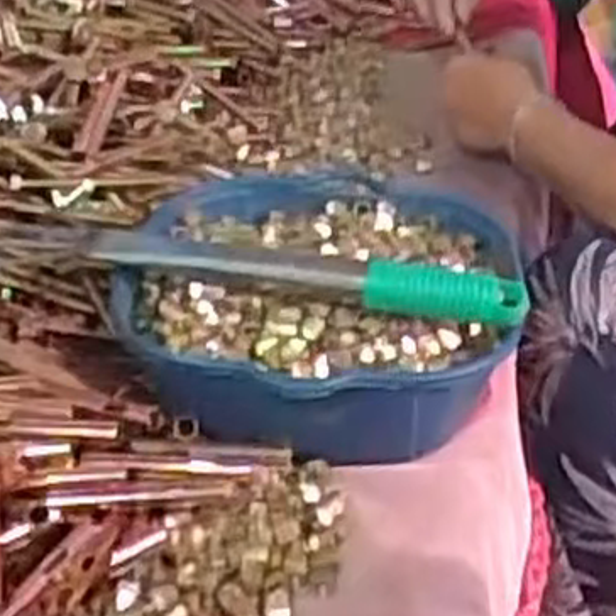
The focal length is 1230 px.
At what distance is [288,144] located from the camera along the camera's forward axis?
3.485 ft

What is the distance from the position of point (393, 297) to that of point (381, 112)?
1.520 feet

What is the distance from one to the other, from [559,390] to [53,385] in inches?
13.35

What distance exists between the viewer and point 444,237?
75.9 cm

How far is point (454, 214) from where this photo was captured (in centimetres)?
77.2

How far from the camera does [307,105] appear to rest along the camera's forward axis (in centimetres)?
111.9

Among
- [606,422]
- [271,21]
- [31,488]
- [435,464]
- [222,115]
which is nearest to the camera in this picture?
[31,488]

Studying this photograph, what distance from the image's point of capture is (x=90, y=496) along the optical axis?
23.56 inches

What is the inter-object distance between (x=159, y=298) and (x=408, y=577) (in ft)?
0.678

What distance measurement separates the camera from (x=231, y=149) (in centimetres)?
101.8

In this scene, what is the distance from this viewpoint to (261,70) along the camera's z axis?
3.816 feet

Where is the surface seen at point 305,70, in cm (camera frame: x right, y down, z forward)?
(-0.3, -23.6, 120.9)

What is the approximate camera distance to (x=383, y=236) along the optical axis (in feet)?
2.463

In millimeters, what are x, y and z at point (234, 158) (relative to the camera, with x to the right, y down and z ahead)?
(-62, -126, 1034)

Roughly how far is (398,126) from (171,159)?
25.4cm

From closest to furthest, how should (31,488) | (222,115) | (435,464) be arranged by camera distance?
(31,488) → (435,464) → (222,115)

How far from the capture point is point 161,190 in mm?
895

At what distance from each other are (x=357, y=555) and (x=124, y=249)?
0.682 ft

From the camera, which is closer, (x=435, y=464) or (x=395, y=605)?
(x=395, y=605)

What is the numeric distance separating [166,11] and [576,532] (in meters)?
0.579

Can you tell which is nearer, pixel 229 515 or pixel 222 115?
pixel 229 515

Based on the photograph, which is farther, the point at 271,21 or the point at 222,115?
the point at 271,21

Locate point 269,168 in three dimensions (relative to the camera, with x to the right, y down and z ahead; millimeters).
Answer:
(-33, -120, 1052)
